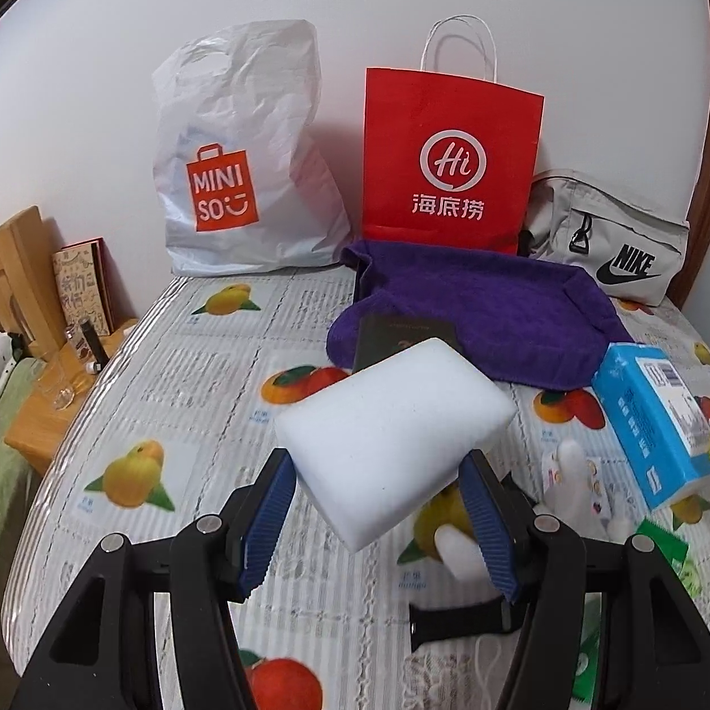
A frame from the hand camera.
need width of the white foam sponge at [381, 440]
Use a full sentence.
Answer: The white foam sponge at [381, 440] measures 51 millimetres across.
Please tell me the depth of the red paper bag at [450, 146] as seen from the camera. Use a full sentence.
Answer: The red paper bag at [450, 146] appears at a camera distance of 365 millimetres.
The white Miniso bag at [248, 192] — depth? Use a full sentence.
Answer: The image puts the white Miniso bag at [248, 192] at a depth of 330 millimetres.
Farther one, the purple towel at [534, 323] or the white foam sponge at [381, 440]? Use a full sentence.
Answer: Checking the purple towel at [534, 323] against the white foam sponge at [381, 440], the farther from the camera turns out to be the purple towel.
